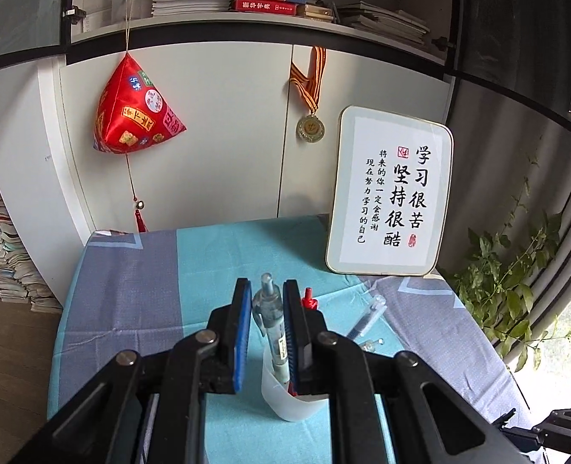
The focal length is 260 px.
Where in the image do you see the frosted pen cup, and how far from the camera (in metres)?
[290,401], 0.163 metres

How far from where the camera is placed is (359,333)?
17.7 cm

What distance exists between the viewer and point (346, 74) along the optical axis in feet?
1.730

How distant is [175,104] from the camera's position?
46.4cm

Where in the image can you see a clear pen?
[274,321]

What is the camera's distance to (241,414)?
0.692 feet

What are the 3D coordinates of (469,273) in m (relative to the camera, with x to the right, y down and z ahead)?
(0.440, 0.102, 0.505)

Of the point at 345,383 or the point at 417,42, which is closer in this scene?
the point at 345,383

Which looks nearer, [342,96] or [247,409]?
[247,409]

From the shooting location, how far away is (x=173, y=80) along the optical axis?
0.430 metres

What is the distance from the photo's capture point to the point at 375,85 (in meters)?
0.559

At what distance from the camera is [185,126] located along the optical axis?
0.502 metres

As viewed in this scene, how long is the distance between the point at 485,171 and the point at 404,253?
0.546 m

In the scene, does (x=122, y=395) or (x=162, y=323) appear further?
(x=162, y=323)

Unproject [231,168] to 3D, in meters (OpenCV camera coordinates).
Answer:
(-0.128, -0.150, 0.601)

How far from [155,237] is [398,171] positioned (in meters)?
0.396

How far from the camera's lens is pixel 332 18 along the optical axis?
0.489 metres

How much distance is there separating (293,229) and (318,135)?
27.8cm

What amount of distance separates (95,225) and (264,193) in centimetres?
48.3
